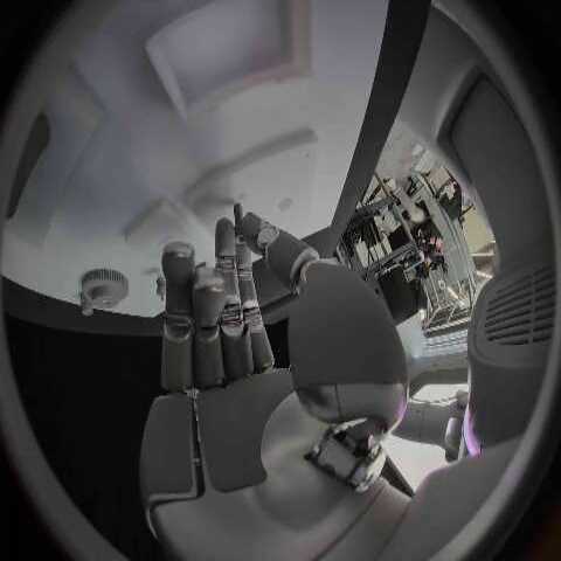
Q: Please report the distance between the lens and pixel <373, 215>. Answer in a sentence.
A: Pixel <373, 215> lies at roughly 105.0 cm from the camera.
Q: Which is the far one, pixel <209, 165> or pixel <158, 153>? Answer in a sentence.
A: Measured from the camera, the farther of pixel <209, 165> and pixel <158, 153> is pixel <209, 165>.
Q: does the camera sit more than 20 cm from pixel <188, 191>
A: No.
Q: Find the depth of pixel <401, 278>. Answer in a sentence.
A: The estimated depth of pixel <401, 278> from the camera is 100.5 cm.
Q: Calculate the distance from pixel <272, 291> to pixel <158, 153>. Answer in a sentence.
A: The actual distance between pixel <272, 291> and pixel <158, 153> is close to 45.8 cm.
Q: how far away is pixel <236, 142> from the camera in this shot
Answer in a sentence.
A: As far as I can tell, pixel <236, 142> is 8.9 cm from the camera.
